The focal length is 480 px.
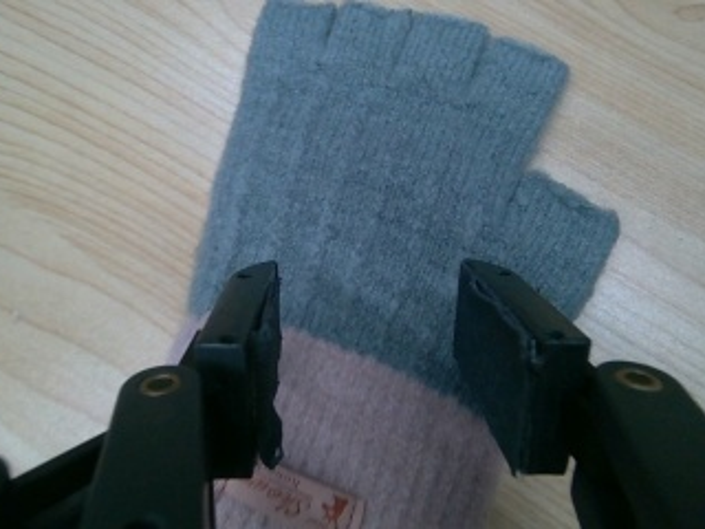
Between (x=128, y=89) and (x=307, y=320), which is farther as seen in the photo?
(x=128, y=89)

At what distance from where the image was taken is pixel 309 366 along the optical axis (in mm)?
112

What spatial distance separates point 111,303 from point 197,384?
0.268ft

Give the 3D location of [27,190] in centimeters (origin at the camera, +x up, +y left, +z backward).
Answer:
(2.3, 10.0, -14.1)

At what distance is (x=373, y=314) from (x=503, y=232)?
0.040 meters

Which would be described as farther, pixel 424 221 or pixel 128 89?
pixel 128 89

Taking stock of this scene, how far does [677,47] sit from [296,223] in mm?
123

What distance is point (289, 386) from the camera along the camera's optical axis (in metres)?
0.110

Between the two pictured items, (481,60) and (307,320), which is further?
(481,60)

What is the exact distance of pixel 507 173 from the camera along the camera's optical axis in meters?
0.129

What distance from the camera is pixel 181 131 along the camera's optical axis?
14.4 cm

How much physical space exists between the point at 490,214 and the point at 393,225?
25 mm

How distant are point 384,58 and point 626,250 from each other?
0.086m

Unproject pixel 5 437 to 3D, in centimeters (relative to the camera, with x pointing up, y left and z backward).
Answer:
(-4.7, 9.4, -12.4)

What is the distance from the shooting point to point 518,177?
0.423ft

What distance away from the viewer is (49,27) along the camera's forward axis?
15.4cm

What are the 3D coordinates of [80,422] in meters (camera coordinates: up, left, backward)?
(-0.042, 0.073, -0.125)

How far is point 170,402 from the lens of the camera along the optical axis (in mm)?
62

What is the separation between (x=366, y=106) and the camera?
135 mm

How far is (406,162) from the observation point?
12.8cm

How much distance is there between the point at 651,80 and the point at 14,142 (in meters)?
0.193
